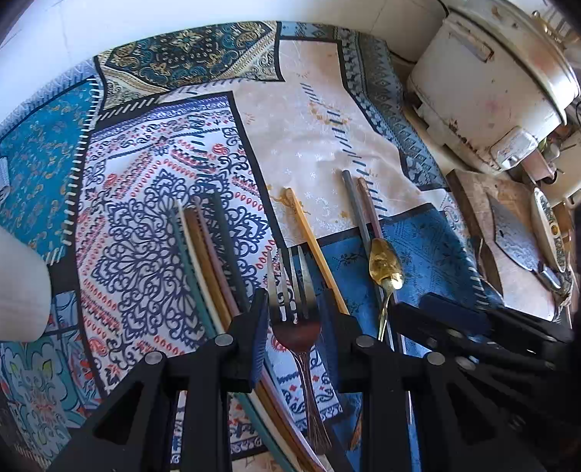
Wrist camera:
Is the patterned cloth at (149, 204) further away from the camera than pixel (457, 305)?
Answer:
Yes
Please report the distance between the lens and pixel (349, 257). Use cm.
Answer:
18.3cm
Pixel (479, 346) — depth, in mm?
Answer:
73mm
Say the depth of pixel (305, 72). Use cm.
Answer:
27.1cm
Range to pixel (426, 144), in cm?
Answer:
27.9cm
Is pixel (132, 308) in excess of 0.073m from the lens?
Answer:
Yes
